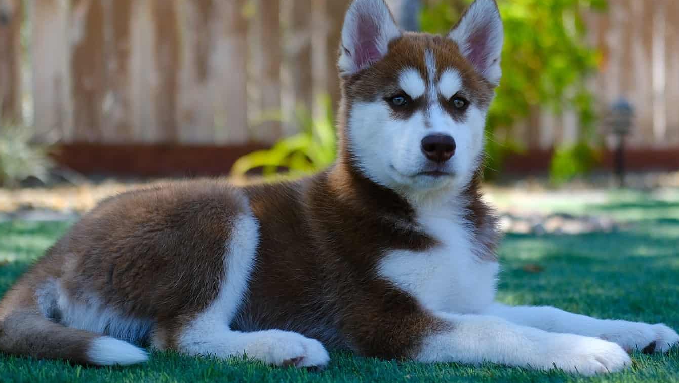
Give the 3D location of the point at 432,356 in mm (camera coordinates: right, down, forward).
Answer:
(289, 510, 2633)

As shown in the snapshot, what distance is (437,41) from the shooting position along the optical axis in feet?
10.6

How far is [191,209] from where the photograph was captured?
117 inches

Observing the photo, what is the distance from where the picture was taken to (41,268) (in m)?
2.99

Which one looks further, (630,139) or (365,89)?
(630,139)

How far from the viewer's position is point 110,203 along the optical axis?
3.15 meters

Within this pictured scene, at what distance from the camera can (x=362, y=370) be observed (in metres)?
2.55

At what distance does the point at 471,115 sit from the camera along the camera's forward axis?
3.10 m

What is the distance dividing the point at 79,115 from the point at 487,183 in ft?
13.5

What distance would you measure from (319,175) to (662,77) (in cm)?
777

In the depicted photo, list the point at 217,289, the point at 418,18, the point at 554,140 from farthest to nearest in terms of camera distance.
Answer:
the point at 554,140 → the point at 418,18 → the point at 217,289

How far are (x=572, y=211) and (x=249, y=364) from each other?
4.81 meters

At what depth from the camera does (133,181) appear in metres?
8.21

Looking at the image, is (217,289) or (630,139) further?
(630,139)

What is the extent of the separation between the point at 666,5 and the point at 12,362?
9.21 meters

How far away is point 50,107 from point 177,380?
21.4 ft

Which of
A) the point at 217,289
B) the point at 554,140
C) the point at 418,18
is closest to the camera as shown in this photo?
the point at 217,289

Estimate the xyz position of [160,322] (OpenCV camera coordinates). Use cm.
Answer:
(-59, 43, 283)

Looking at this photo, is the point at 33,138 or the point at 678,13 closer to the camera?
the point at 33,138

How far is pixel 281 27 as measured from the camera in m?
8.72

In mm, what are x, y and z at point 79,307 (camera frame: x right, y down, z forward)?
(-867, 386, 2869)

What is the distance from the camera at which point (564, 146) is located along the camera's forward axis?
30.1 ft

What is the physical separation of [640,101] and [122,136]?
5.85 metres
